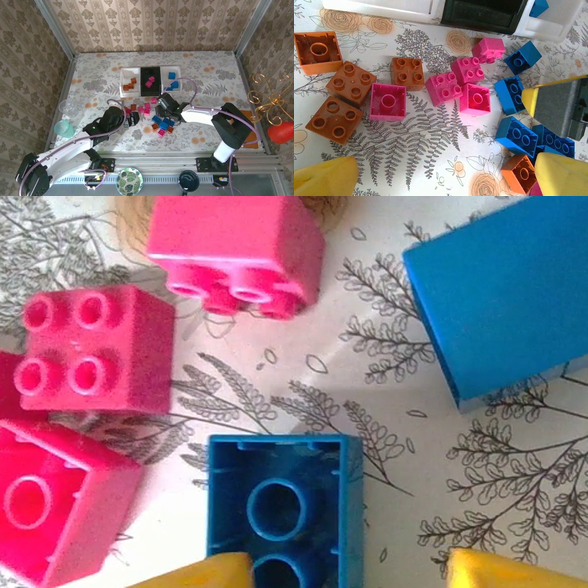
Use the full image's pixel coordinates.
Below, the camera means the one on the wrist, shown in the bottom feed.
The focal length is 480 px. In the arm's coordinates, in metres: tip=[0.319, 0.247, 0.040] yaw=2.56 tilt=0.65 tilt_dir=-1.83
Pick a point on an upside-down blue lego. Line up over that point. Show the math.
Upside-down blue lego: at (287, 547)
Going straight down, the gripper lands at: (364, 564)
Offset right in the image ≈ -0.017 m
Offset up in the image ≈ 0.003 m
Image right, in the arm's axes = (cos(yaw), sin(yaw)) = (cos(2.56), sin(2.56)) = (-0.836, 0.549)
Image up, in the arm's axes = (-sin(yaw), cos(yaw)) = (-0.549, -0.836)
Move = offset right × image right + offset up × image up = -0.017 × (-0.836, 0.549) + 0.003 × (-0.549, -0.836) = (0.013, -0.012) m
New position = tip + move = (0.319, 0.247) + (0.013, -0.012) = (0.332, 0.235) m
Length of the move = √(0.013² + (-0.012)²) = 0.018 m
Lined up before moving (within 0.02 m)? 0.018 < 0.02, so yes
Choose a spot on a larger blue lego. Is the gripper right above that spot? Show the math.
Larger blue lego: at (540, 287)
Going straight down, the gripper lands at: (364, 564)
Offset right in the image ≈ 0.038 m
Offset up in the image ≈ 0.052 m
Image right, in the arm's axes = (cos(yaw), sin(yaw)) = (cos(2.56), sin(2.56)) = (-0.836, 0.549)
Image up, in the arm's axes = (-sin(yaw), cos(yaw)) = (-0.549, -0.836)
Move = offset right × image right + offset up × image up = 0.038 × (-0.836, 0.549) + 0.052 × (-0.549, -0.836) = (-0.060, -0.023) m
New position = tip + move = (0.319, 0.247) + (-0.060, -0.023) = (0.259, 0.224) m
Length of the move = √((-0.060)² + (-0.023)²) = 0.064 m
Lined up (within 0.02 m)? 0.064 ≥ 0.02, so no
